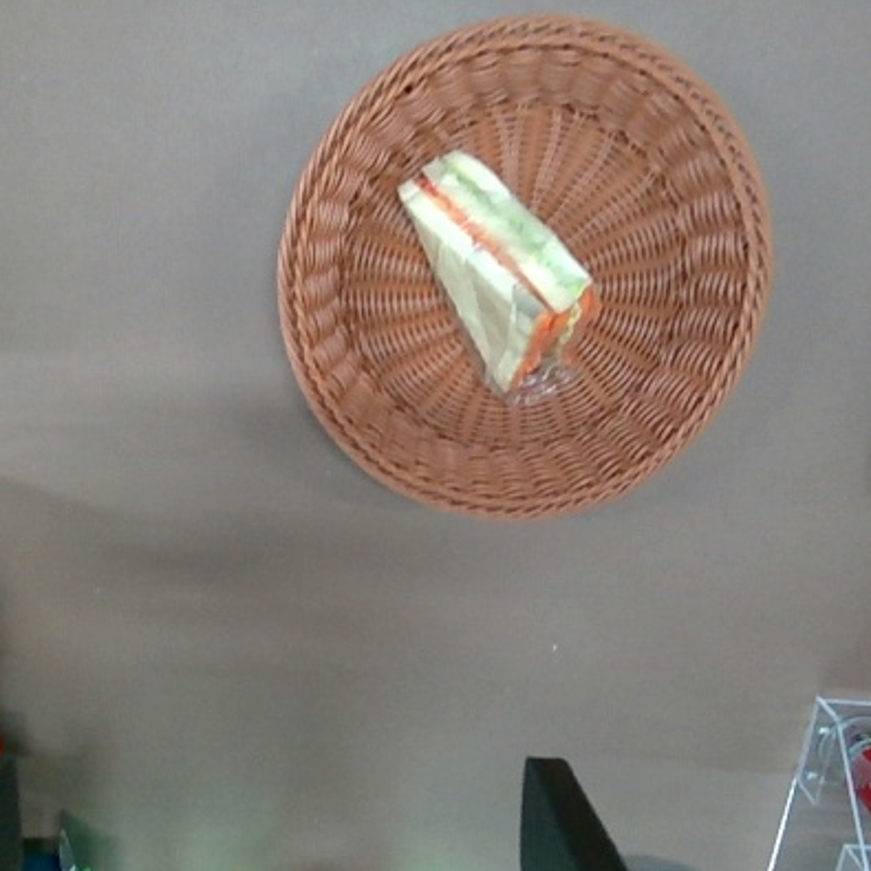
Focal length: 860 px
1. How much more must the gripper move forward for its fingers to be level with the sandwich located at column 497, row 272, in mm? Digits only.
323
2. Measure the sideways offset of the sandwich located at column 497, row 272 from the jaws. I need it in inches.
3.9 to the right
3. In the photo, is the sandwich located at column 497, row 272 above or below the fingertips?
above
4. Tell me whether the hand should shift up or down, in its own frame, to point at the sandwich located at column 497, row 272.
up
